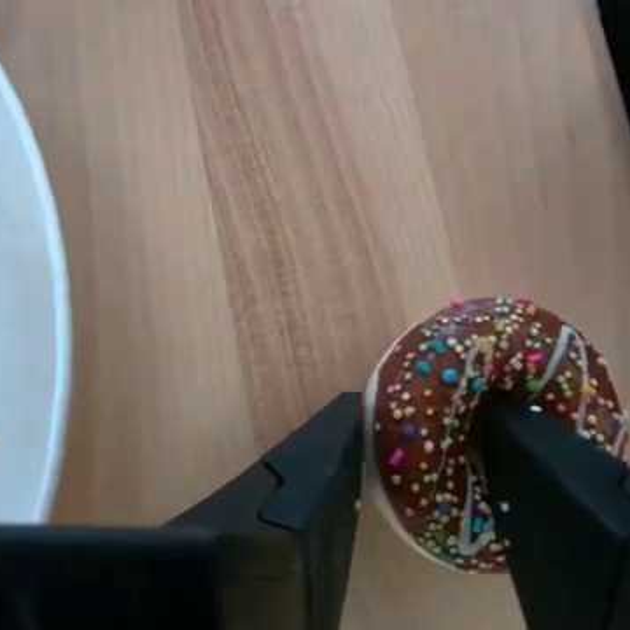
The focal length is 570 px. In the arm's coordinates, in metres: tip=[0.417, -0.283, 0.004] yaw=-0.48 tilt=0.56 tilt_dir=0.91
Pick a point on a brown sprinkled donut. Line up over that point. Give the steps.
Brown sprinkled donut: pixel (494, 342)
Going straight down, the gripper lands at: (409, 419)
Gap right in the image ≈ 0.014 m
Gap up in the image ≈ 0.013 m
Image right, in the arm's axes = (cos(yaw), sin(yaw)) = (cos(-0.48), sin(-0.48)) = (0.887, -0.462)
Image up, in the arm's axes = (-sin(yaw), cos(yaw)) = (0.462, 0.887)
Move = gap right × image right + gap up × image up = 0.014 × (0.887, -0.462) + 0.013 × (0.462, 0.887) = (0.018, 0.005) m
Target = tip + move = (0.417, -0.283) + (0.018, 0.005) = (0.435, -0.278) m
Distance to move = √(0.018² + 0.005²) = 0.019 m
Lined up already (within 0.02 m)? 0.019 < 0.02, so yes
